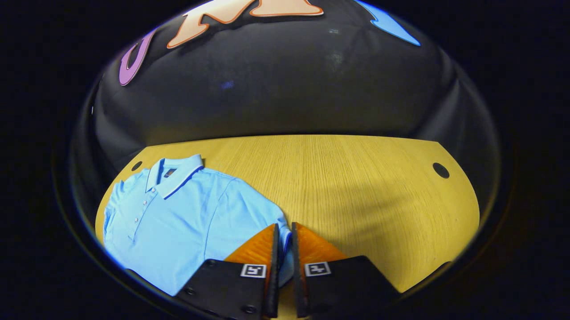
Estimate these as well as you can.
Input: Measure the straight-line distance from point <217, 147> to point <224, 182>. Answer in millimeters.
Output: 126 millimetres.
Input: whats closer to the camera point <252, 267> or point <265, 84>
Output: Point <252, 267>.
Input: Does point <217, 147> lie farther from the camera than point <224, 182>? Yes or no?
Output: Yes.
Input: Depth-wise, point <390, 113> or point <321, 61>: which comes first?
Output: Point <321, 61>.
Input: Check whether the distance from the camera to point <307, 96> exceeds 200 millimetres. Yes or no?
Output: Yes.
